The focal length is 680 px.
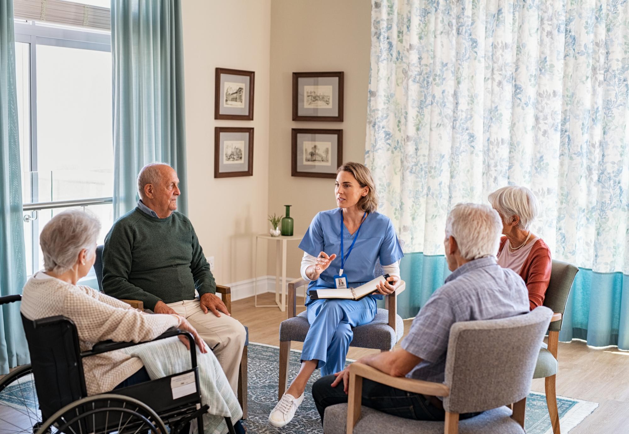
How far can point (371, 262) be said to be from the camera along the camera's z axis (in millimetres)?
3680

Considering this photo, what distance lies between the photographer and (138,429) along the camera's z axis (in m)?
2.34

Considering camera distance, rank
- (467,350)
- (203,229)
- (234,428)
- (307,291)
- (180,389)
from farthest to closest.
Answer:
1. (203,229)
2. (307,291)
3. (234,428)
4. (180,389)
5. (467,350)

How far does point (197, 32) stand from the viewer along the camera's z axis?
535 centimetres

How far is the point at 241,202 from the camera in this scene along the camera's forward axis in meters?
5.99

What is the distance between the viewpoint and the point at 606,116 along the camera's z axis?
4609 mm

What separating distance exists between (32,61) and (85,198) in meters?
0.96

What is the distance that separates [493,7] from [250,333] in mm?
2963

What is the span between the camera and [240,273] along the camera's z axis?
6043mm

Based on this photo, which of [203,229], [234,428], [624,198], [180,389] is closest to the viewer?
[180,389]

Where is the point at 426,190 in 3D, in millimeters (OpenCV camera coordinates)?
(871, -203, 5262)

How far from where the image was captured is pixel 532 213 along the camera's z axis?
10.2ft

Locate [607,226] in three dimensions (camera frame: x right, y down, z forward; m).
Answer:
(2.01, 0.07, 4.65)

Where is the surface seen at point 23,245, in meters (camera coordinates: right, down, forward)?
(-1.75, 0.17, 4.09)

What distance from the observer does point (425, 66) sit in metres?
5.22

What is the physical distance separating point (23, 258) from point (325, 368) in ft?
6.58

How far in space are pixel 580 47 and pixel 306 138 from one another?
2.37 m

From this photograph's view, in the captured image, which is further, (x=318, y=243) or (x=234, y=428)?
(x=318, y=243)

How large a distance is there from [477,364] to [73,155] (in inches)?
137

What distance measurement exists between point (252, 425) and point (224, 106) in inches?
122

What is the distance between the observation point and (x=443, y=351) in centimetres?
214

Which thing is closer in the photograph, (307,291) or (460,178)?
(307,291)

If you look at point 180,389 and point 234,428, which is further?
point 234,428
